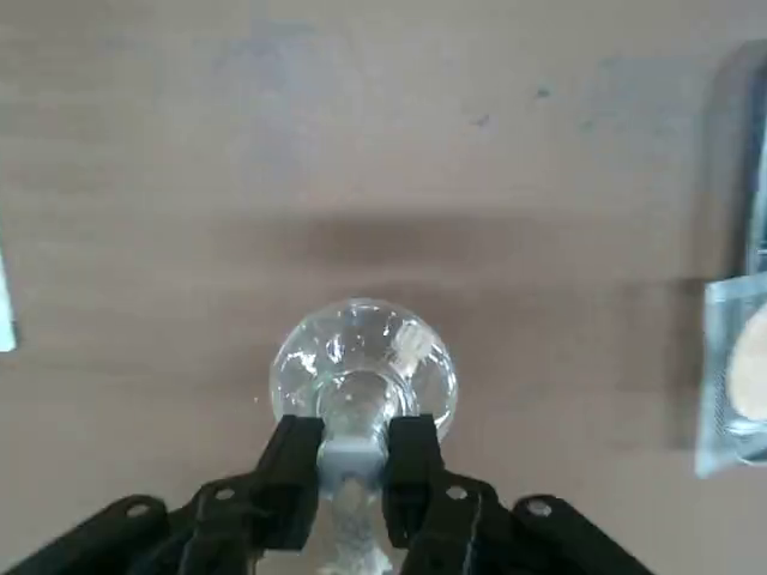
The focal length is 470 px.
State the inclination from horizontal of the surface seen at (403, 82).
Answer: 0 deg
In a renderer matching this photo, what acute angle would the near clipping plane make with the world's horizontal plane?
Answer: 15 deg
